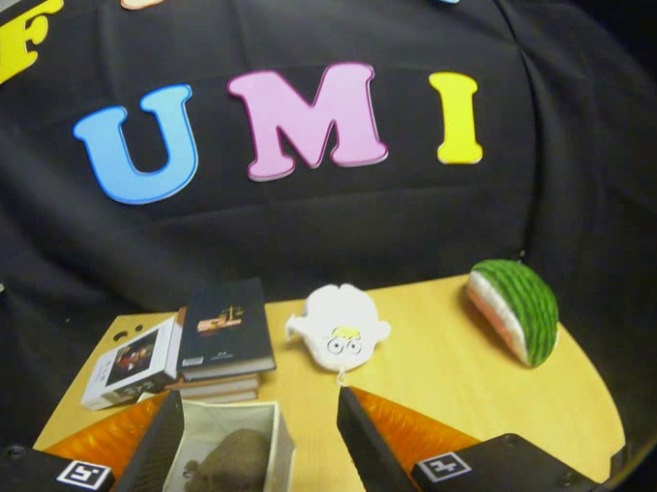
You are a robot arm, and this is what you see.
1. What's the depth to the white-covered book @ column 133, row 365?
~47.4 cm
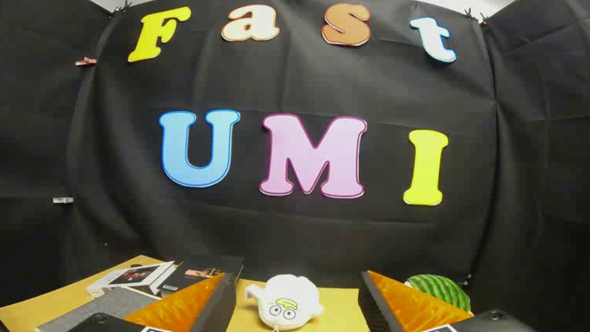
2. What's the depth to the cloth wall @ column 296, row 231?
~86.3 cm
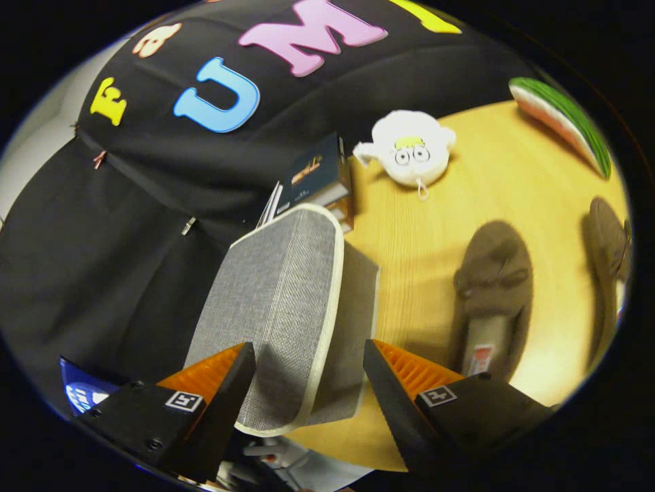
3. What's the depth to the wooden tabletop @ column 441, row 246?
~29.9 cm
